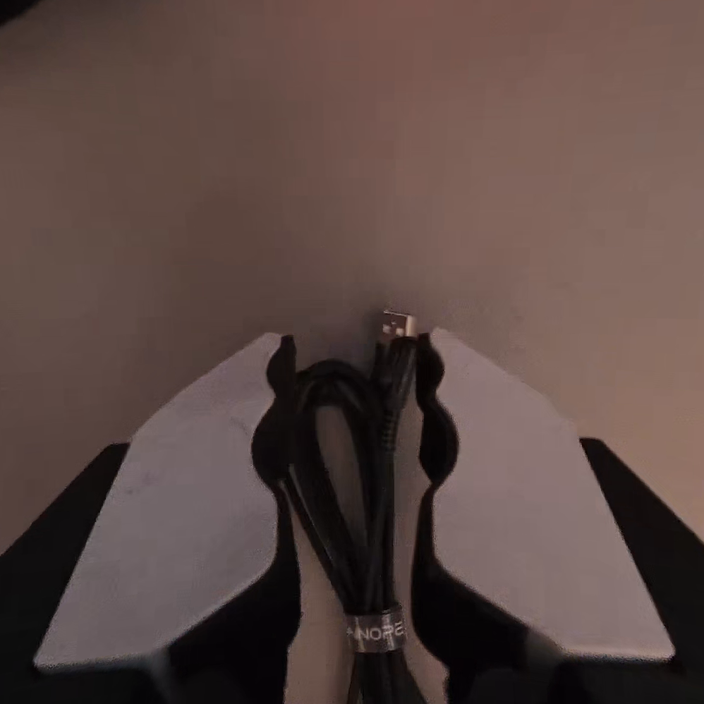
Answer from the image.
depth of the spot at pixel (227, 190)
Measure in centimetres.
23.6 cm

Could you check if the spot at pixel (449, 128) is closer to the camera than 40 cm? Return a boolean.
true

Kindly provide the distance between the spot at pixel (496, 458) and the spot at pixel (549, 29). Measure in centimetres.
17.3 cm

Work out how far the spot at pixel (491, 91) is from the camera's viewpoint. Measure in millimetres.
204 mm

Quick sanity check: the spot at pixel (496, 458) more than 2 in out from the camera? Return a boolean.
true

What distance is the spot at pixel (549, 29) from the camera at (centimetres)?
19.8 cm

